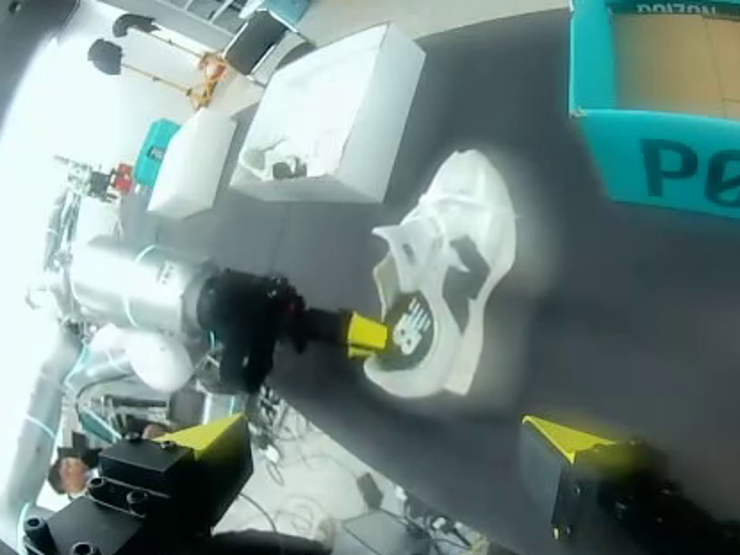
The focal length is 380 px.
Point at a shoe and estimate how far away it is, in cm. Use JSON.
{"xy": [439, 273], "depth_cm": 35.9}
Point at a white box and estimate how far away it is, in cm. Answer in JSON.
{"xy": [332, 113], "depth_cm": 68.6}
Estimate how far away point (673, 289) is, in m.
0.285
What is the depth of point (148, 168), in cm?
147.4
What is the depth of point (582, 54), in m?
0.244
